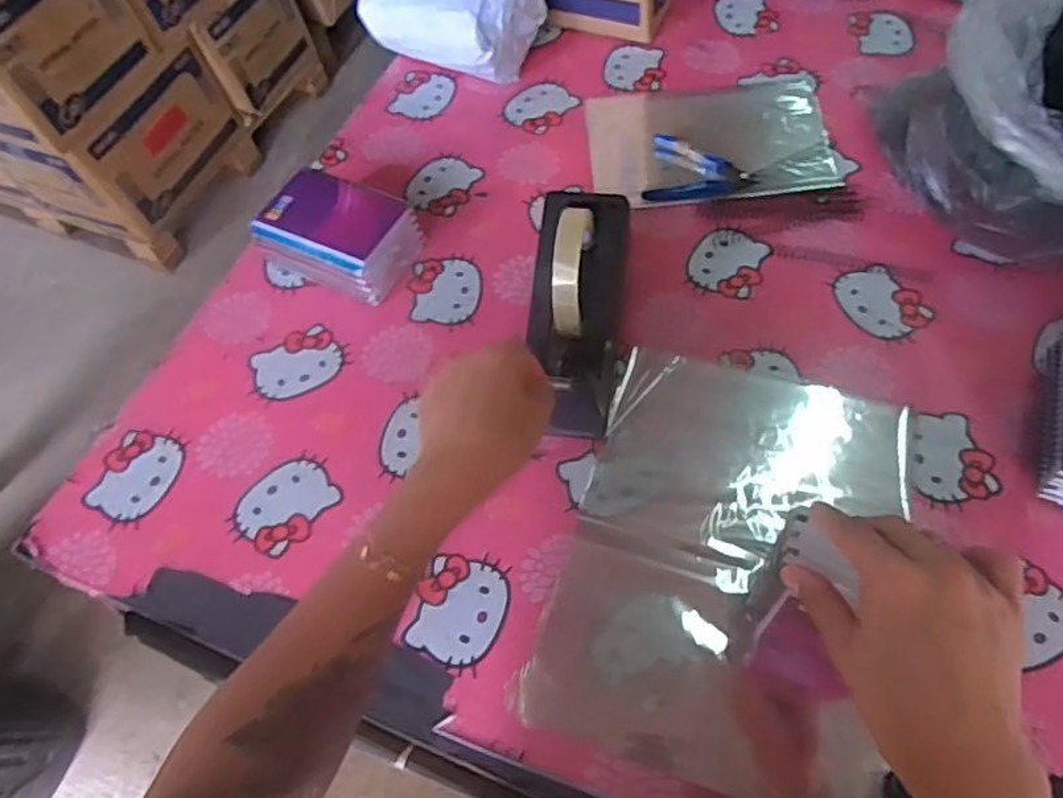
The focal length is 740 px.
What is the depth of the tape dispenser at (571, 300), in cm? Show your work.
Endpoints: (586, 193), (563, 435)
Actual size ≈ 20.5 cm
Size in the image = √((586 − 563)² + (435 − 193)²) = 243 px
Depth = focal length × actual size / size in the image = 740 × 20.5 / 243 = 62.4 cm
